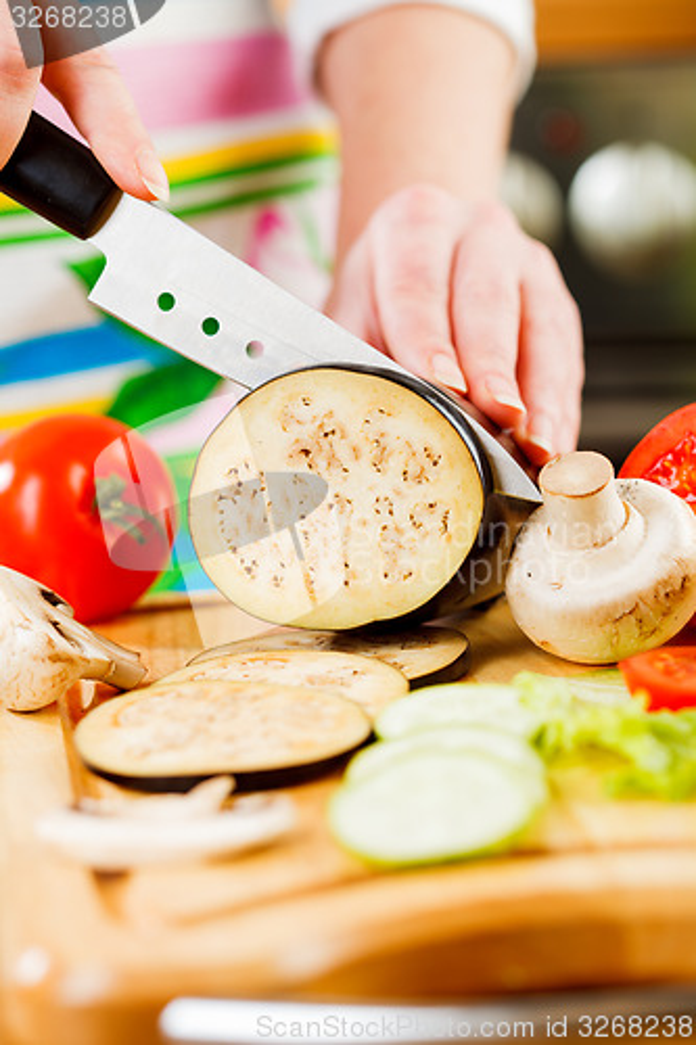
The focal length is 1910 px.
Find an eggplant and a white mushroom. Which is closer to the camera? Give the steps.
Eggplant: at (350, 504), depth ≈ 55.2 cm
White mushroom: at (166, 832), depth ≈ 42.5 cm
Compare the depths: 42.5 < 55.2
Closer: white mushroom
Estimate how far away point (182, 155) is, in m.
0.719
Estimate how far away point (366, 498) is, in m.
0.552
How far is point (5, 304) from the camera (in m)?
0.693
